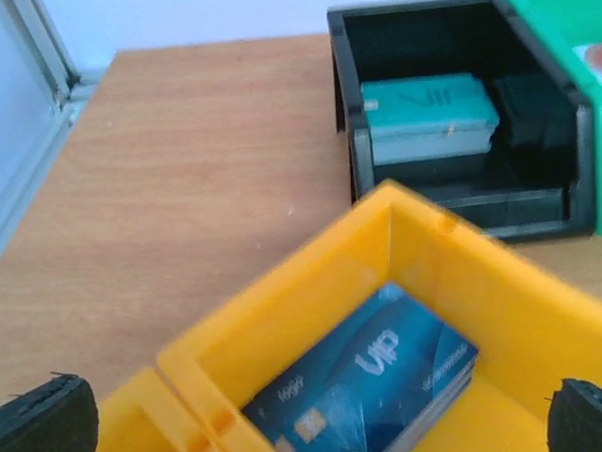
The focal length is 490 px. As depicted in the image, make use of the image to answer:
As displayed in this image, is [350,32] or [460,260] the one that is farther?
[350,32]

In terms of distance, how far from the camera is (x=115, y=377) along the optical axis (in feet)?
0.81

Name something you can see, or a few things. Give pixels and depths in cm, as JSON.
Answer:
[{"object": "yellow bin", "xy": [524, 315], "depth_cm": 17.6}]

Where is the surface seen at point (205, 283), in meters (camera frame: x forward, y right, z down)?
(0.283, -0.055, 0.033)

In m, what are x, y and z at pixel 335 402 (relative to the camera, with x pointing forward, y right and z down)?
(0.193, 0.014, 0.071)

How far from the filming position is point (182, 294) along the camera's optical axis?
0.28 metres

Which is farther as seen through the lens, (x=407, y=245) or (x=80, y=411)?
(x=407, y=245)

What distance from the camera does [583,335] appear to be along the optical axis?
160mm

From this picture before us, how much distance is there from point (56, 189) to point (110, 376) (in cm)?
17.2

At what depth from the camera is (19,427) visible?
2.90 inches

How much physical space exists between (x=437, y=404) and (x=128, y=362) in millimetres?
156

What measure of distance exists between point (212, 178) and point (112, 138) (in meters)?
0.11

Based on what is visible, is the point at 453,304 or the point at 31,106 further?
the point at 31,106

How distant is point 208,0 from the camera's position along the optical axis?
0.47 metres

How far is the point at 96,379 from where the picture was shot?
24.8 cm

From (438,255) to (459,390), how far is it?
0.06m

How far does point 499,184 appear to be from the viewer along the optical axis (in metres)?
0.31

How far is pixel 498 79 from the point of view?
320 mm
